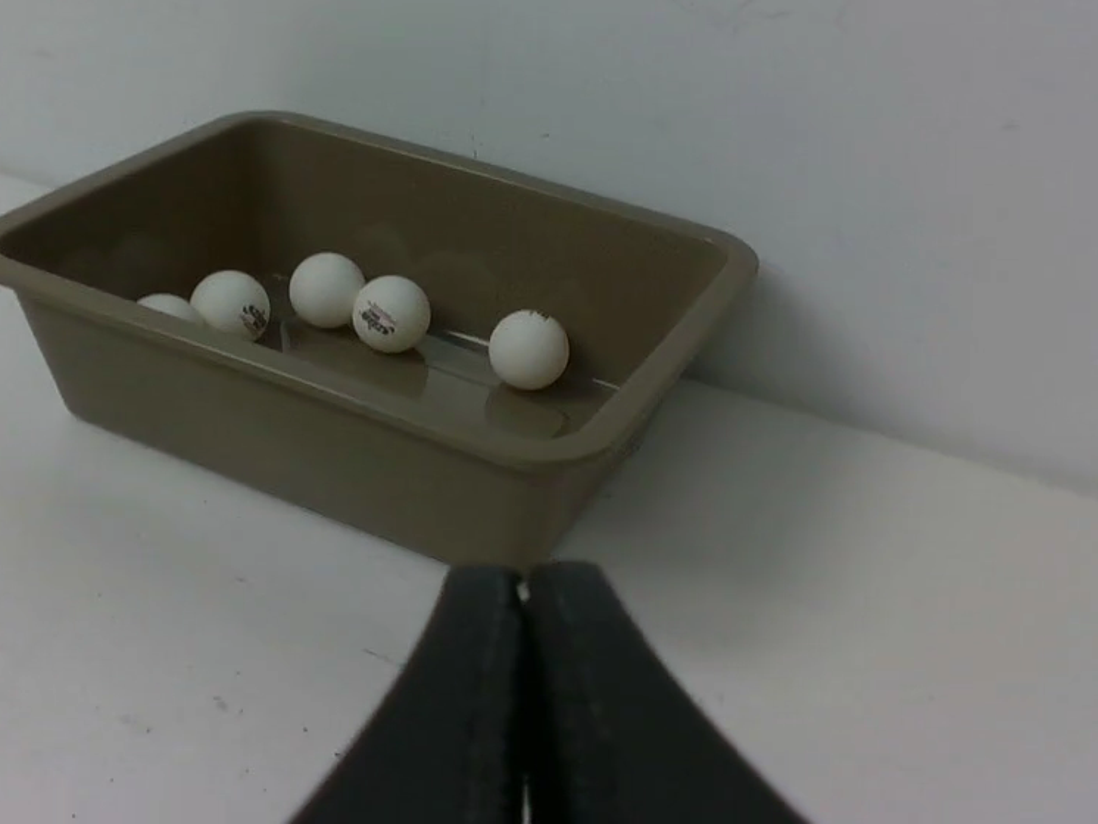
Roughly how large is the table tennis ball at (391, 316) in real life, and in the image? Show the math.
Real size ≈ 3.9 cm
Edge pixels: (391, 275), (391, 352)
Size in pixels = 352 − 275 = 77 px
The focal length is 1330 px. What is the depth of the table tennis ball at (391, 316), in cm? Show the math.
Depth = focal length × real size ÷ size in pixels = 1330 × 3.9 ÷ 77 = 67.4 cm
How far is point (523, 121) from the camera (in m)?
0.686
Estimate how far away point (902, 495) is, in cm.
62.0
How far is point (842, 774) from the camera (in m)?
0.471
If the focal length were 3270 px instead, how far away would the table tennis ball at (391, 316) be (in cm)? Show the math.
Depth = focal length × real size ÷ size in pixels = 3270 × 3.9 ÷ 77 = 165.6 cm
